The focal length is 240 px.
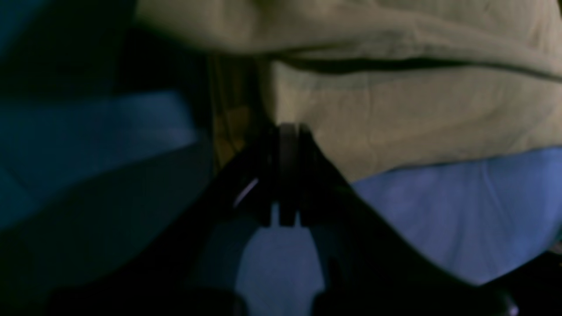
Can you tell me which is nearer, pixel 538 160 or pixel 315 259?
pixel 315 259

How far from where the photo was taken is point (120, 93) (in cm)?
10.3

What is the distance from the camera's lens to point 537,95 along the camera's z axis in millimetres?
192

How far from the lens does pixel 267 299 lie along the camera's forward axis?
5.70 inches

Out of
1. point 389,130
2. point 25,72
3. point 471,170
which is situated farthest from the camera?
point 471,170

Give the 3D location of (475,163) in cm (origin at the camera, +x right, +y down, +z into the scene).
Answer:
(15.0, 0.2, 18.7)

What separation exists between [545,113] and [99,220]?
32.7cm

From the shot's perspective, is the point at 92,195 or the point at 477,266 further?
the point at 477,266

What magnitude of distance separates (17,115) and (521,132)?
1.032ft

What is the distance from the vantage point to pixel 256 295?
142 mm

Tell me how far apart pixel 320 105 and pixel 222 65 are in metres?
0.056

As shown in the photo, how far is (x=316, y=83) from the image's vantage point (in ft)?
0.435

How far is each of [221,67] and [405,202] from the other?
150 mm

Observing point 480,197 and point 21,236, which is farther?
point 480,197

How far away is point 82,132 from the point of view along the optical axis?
0.100m

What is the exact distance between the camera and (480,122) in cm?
17.7

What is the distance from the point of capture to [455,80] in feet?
0.535

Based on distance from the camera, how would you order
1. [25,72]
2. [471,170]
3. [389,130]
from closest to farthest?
[25,72] → [389,130] → [471,170]

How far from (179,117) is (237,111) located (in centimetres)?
2.7

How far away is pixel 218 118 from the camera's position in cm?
11.8

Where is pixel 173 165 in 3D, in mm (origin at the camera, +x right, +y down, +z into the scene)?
(-54, 2, 115)

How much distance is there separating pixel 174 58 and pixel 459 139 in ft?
0.621

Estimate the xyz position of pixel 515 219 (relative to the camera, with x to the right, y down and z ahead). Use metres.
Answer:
(0.219, 0.056, 0.223)
